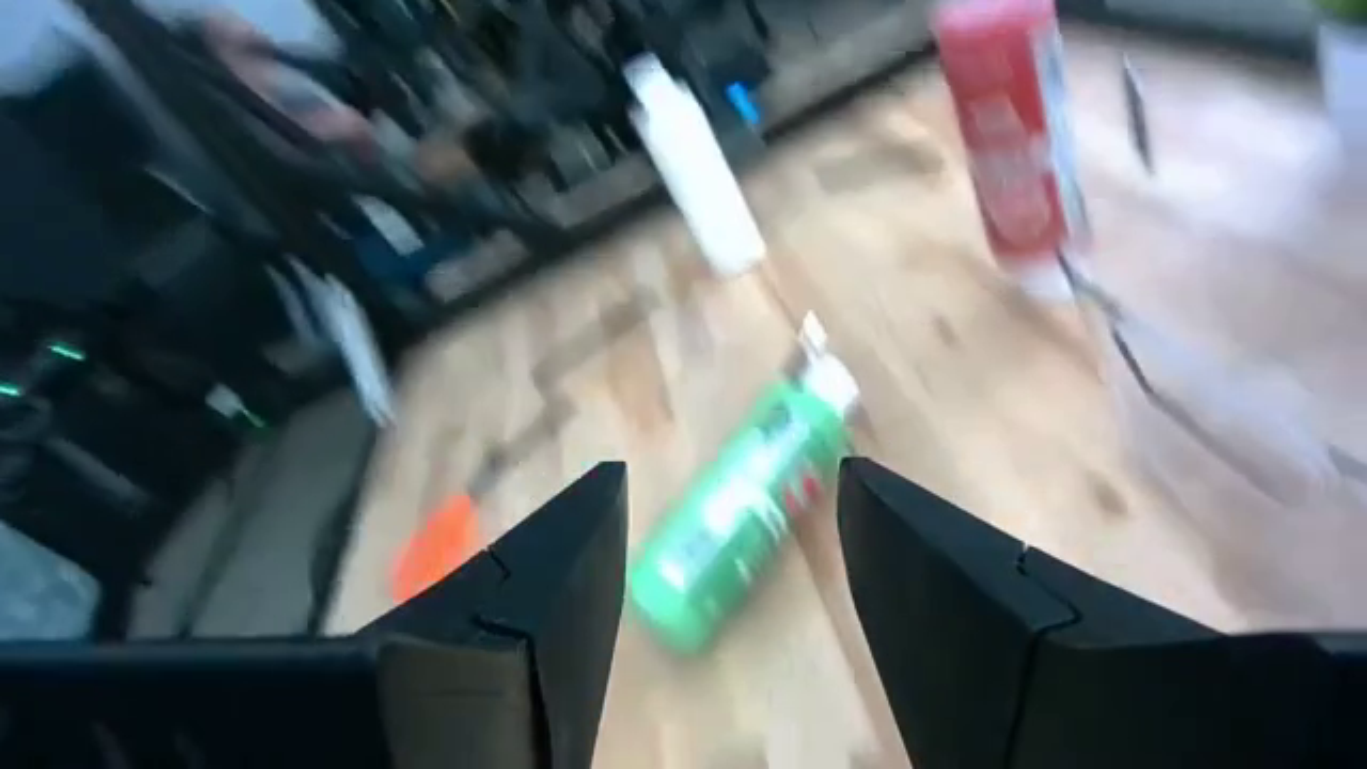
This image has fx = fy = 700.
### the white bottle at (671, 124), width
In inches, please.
1.9 inches

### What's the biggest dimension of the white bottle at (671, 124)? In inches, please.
7.1 inches

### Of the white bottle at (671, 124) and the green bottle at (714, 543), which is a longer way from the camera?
the white bottle

